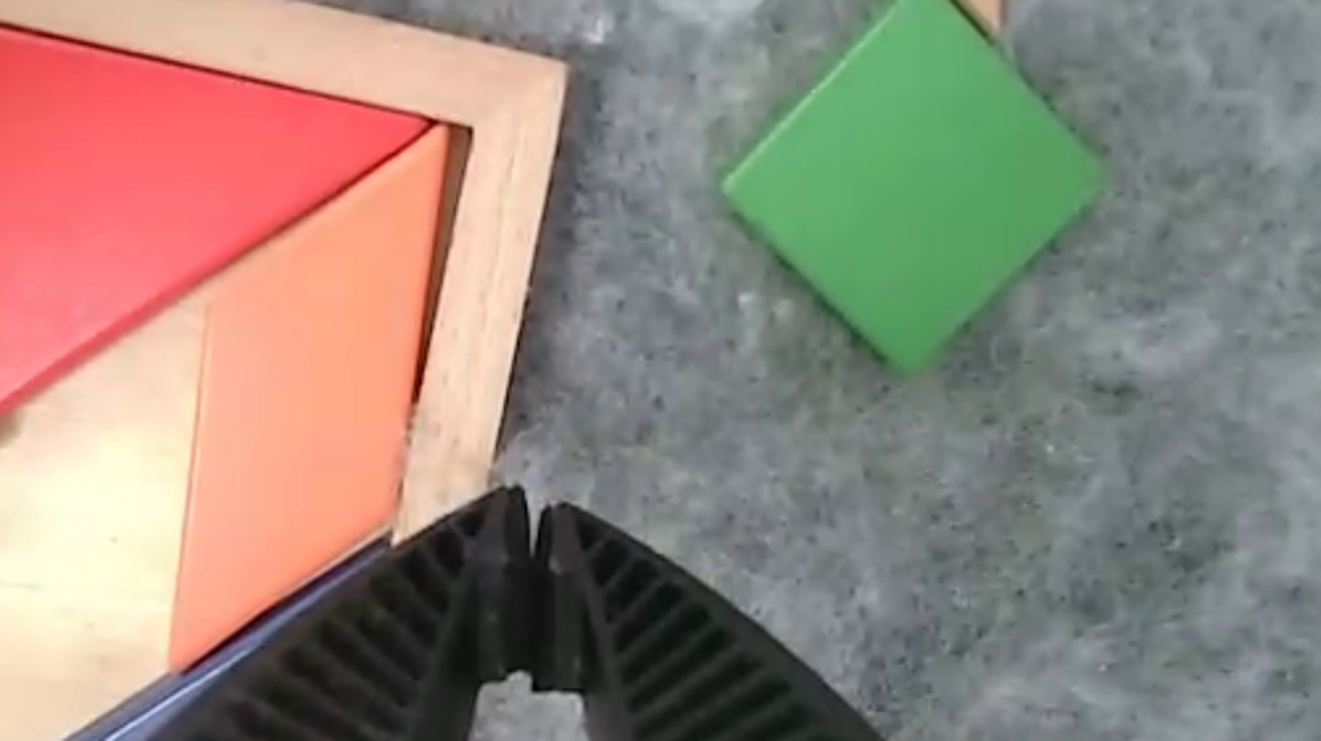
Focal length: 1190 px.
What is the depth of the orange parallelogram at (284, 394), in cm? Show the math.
Physical span ~ 2.5 cm
Endpoints: (202, 382), (410, 414)
Apparent span = sqrt((410 - 202)**2 + (414 - 382)**2) = 210 px
Distance from the camera = focal length * physical span / apparent span = 1190 * 2.5 / 210 = 14.2 cm
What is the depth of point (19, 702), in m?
0.16
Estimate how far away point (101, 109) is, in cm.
13.9
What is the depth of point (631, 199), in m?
0.15
